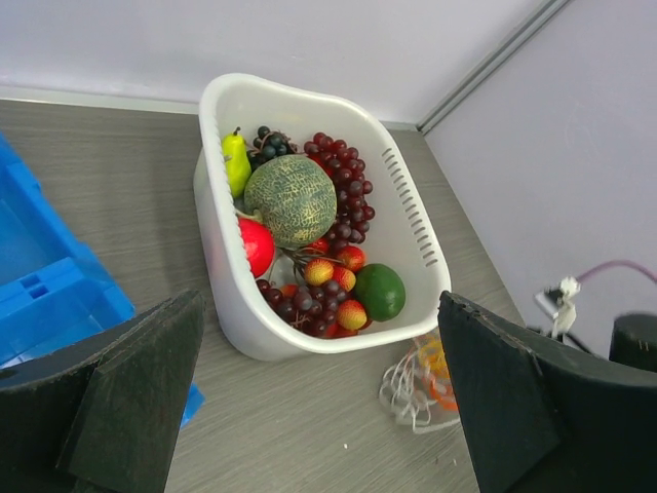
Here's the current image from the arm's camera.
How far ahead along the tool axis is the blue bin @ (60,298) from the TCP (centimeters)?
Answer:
9.3
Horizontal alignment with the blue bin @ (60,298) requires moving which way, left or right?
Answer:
left
